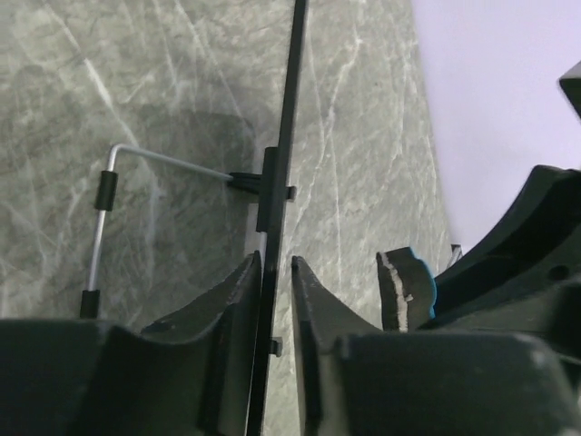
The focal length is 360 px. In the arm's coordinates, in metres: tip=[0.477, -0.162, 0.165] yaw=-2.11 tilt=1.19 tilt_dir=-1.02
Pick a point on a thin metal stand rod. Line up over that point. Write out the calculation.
Thin metal stand rod: pixel (120, 147)
Where the gripper would land: (119, 255)
Gap right in the picture ≈ -0.007 m
Gap up in the picture ≈ 0.075 m
Picture right, in the arm's axes = (cos(yaw), sin(yaw)) = (cos(-2.11), sin(-2.11)) = (-0.513, -0.858)
Picture up, in the arm's axes = (-sin(yaw), cos(yaw)) = (0.858, -0.513)
Move = gap right × picture right + gap up × picture up = -0.007 × (-0.513, -0.858) + 0.075 × (0.858, -0.513) = (0.068, -0.032) m
Target = tip + move = (0.477, -0.162) + (0.068, -0.032) = (0.545, -0.194) m
Length of the move = √(0.068² + (-0.032)²) = 0.075 m
Lined up before the move (within 0.02 m)? 0.075 ≥ 0.02, so no
